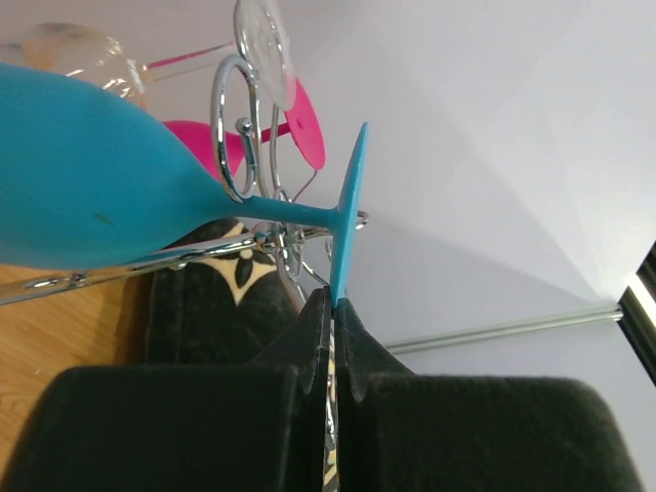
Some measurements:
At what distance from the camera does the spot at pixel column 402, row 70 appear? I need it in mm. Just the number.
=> 499
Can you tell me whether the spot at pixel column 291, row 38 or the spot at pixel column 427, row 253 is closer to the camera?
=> spot at pixel column 291, row 38
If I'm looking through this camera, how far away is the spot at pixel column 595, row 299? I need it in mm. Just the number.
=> 980
